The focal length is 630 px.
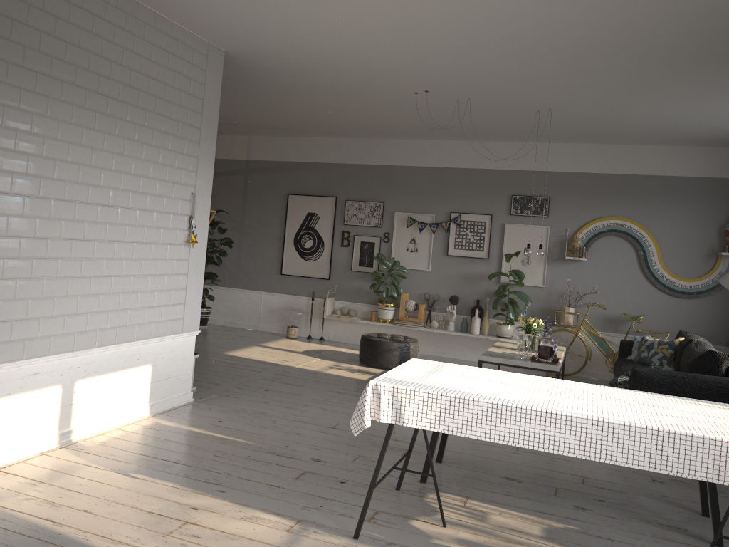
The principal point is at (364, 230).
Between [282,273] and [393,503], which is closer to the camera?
[393,503]

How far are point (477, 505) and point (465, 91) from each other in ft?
12.6

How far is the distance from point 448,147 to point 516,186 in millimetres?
1100

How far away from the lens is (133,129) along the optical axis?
14.5 ft

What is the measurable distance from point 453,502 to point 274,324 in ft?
20.5

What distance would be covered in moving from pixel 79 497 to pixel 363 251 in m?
6.14

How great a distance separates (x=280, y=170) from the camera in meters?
9.71

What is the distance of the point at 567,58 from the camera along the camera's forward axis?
4.85m

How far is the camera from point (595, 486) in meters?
4.11

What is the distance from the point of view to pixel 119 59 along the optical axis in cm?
425

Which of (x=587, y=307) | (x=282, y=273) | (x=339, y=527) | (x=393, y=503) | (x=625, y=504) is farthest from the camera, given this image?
(x=282, y=273)

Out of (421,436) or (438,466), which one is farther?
(421,436)

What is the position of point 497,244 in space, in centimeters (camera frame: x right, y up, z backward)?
(181, -19, -852)

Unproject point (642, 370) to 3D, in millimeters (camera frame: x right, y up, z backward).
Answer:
(2372, -1197, -5375)

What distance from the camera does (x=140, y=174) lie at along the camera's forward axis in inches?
178

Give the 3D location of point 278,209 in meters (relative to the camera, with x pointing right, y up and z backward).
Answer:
(-1.33, 0.33, -9.68)

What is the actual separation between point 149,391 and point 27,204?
1844mm

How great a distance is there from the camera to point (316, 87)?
6440 mm

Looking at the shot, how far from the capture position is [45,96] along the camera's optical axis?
12.2 ft

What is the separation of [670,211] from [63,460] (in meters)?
7.10

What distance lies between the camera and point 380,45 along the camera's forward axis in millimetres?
4917

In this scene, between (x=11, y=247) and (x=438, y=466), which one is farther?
(x=438, y=466)

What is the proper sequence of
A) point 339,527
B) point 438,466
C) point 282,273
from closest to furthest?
point 339,527
point 438,466
point 282,273
